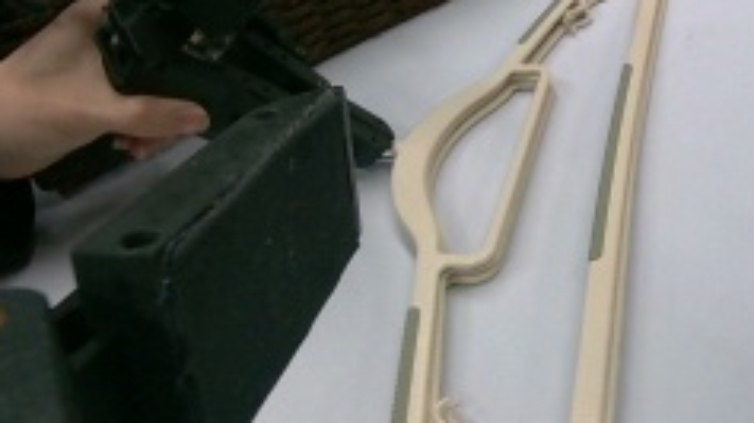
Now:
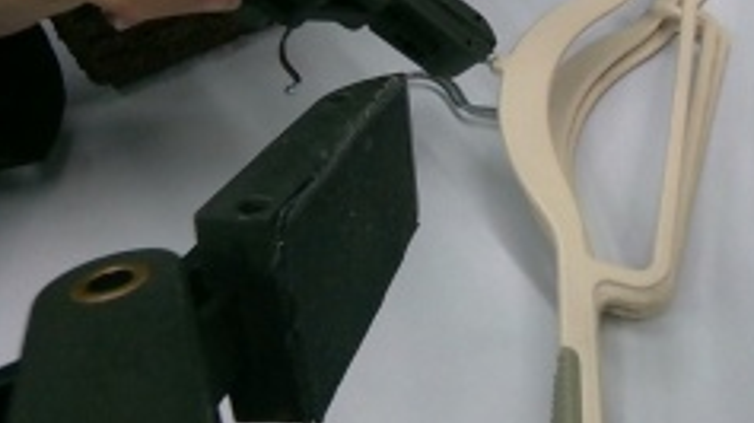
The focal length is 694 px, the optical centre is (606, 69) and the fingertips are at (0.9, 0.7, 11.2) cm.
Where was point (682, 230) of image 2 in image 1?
[509, 223]
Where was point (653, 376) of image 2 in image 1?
[486, 319]
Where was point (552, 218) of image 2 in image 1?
[415, 231]
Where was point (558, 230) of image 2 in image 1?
[419, 239]
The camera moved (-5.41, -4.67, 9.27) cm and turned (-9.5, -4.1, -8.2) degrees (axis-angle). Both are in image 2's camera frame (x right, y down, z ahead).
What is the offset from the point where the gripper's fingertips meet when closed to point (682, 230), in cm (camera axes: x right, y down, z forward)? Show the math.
Match in image 1: (509, 223)
Lens distortion: small
Corrected for the turn = (509, 223) rotated by (9.5, 4.1, 8.2) degrees = (548, 94)
Parallax in y = 94 - 230 = -136 px
Pixels from centre = 94 - 69 = 25 px
Depth = (focal length × move down - pixels from centre × move ahead) / parallax = (694 × (-4.67) - 25 × 9.27) / (-136) = (-3240.98 - 231.75) / (-136) = -3472.73 / (-136) = 25.5 cm
Right of the camera = (x - centre x) × depth / focal length = (682 - 606) × 25.5 / 694 = 2.8 cm
Down from the camera = (y - centre y) × depth / focal length = (230 - 69) × 25.5 / 694 = 5.9 cm
From the fingertips = (right, down, depth) - fingertips = (2.8, 5.9, 25.5) - (0.9, 0.7, 11.2) = (1.9, 5.2, 14.3) cm
Is that point where the fingertips would close? no
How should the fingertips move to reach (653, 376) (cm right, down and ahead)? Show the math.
Match in image 1: (486, 319)
Lens distortion: small
Corrected for the turn = (486, 319) rotated by (9.5, 4.1, 8.2) degrees = (516, 179)
Parallax in y = 179 - 376 = -197 px
Pixels from centre = 179 - 69 = 110 px
Depth = (focal length × move down - pixels from centre × move ahead) / parallax = (694 × (-4.67) - 110 × 9.27) / (-197) = (-3240.98 - 1019.7) / (-197) = -4260.68 / (-197) = 21.6 cm
Right of the camera = (x - centre x) × depth / focal length = (653 - 606) × 21.6 / 694 = 1.5 cm
Down from the camera = (y - centre y) × depth / focal length = (376 - 69) × 21.6 / 694 = 9.6 cm
From the fingertips = (right, down, depth) - fingertips = (1.5, 9.6, 21.6) - (0.9, 0.7, 11.2) = (0.6, 8.9, 10.4) cm
Is that point where the fingertips would close? no
